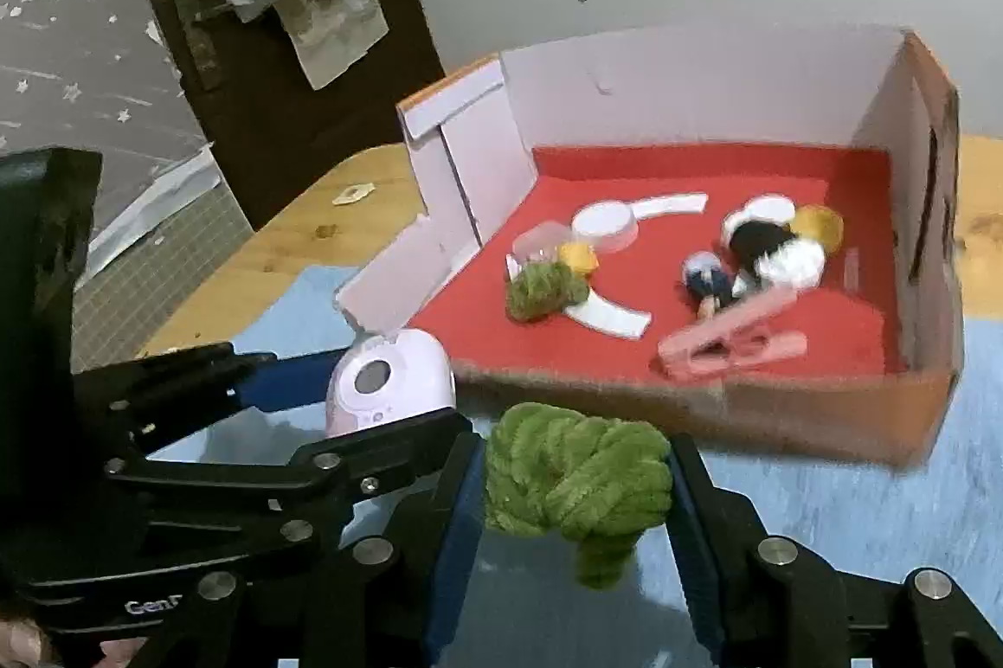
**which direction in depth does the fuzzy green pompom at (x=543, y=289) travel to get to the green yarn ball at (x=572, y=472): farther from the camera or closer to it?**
closer

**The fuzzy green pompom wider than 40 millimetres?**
no

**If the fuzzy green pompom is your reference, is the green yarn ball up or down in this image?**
down

